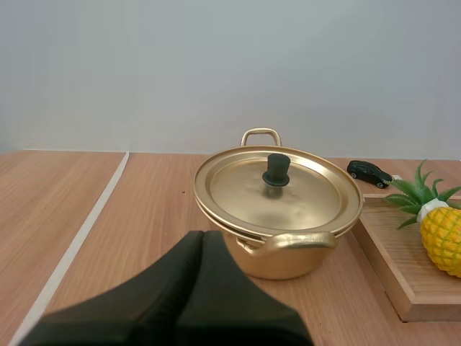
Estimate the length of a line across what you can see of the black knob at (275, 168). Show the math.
Actual size ≈ 3.2 cm
Opposite edges: (275, 185), (276, 153)
Apparent size = √((276 − 275)² + (185 − 153)²) = 32 px
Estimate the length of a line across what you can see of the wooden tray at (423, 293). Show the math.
Actual size ≈ 15.6 cm
Opposite edges: (373, 198), (443, 321)
Apparent size = √((443 − 373)² + (321 − 198)²) = 142 px
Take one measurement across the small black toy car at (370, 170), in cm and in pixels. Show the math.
Actual size ≈ 2.7 cm
Opposite edges: (366, 181), (373, 164)
Apparent size = √((373 − 366)² + (181 − 164)²) = 18 px
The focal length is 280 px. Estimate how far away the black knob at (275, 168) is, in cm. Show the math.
Distance from the camera = focal length × actual size / apparent size = 280 × 3.2 / 32 = 28.0 cm
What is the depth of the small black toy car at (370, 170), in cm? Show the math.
Distance from the camera = focal length × actual size / apparent size = 280 × 2.7 / 18 = 42.0 cm
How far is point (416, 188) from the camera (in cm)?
31.8
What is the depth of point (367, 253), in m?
0.302
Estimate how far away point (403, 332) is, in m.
0.233
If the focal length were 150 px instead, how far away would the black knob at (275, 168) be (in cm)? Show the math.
Distance from the camera = focal length × actual size / apparent size = 150 × 3.2 / 32 = 15.0 cm
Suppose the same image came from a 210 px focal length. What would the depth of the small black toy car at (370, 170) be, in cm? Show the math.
Distance from the camera = focal length × actual size / apparent size = 210 × 2.7 / 18 = 31.5 cm
